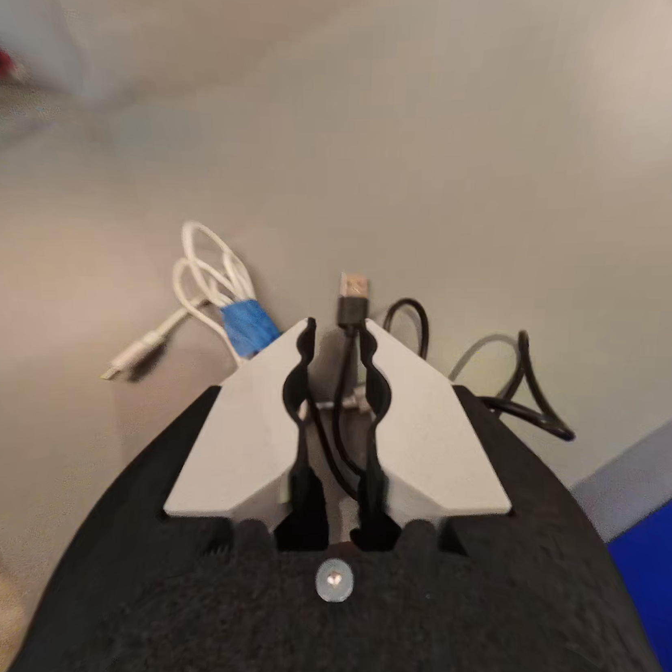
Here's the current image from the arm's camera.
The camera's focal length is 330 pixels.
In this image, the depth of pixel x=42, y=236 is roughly 176 mm.
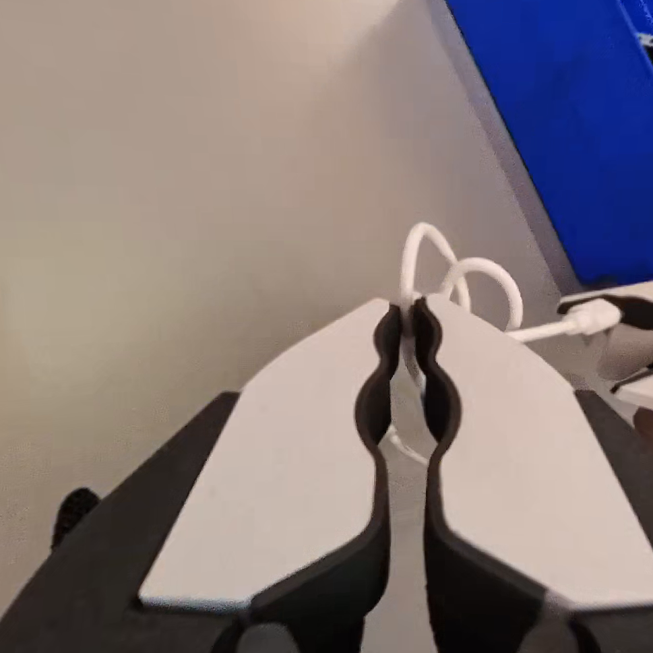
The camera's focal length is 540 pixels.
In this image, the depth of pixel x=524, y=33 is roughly 352 mm.
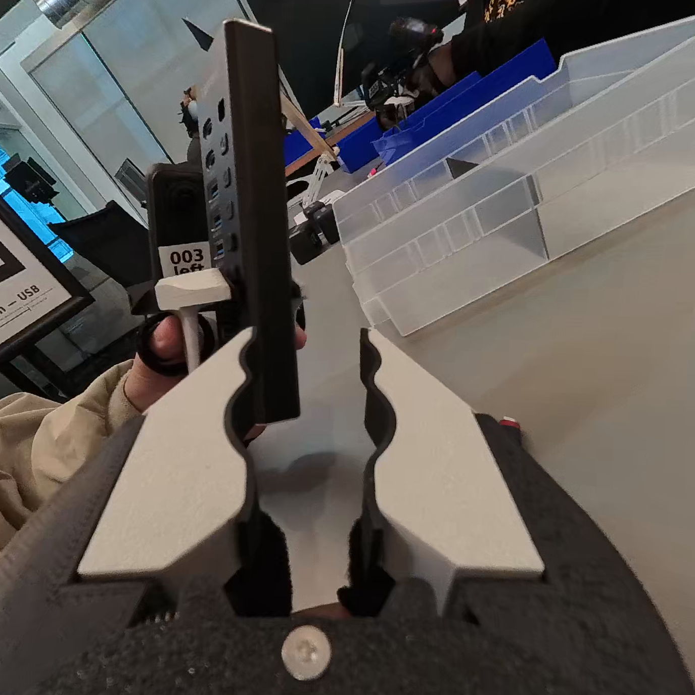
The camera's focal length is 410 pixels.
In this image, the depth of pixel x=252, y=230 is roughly 172 mm.
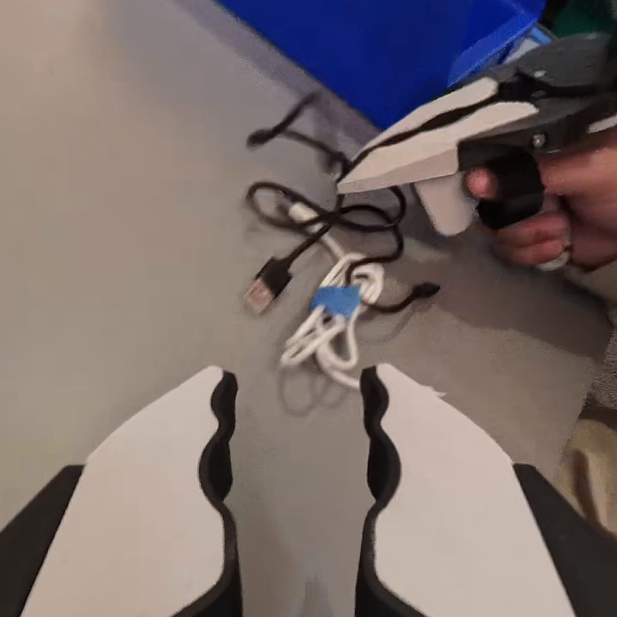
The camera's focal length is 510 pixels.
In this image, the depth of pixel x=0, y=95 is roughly 288 mm.
